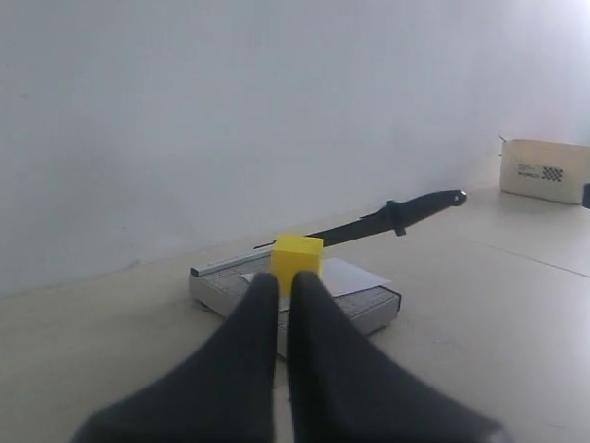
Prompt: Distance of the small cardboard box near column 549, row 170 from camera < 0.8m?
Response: no

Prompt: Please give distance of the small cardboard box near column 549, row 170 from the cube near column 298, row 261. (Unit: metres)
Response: roughly 0.983m

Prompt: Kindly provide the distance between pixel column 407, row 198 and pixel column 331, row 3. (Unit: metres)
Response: roughly 0.530m

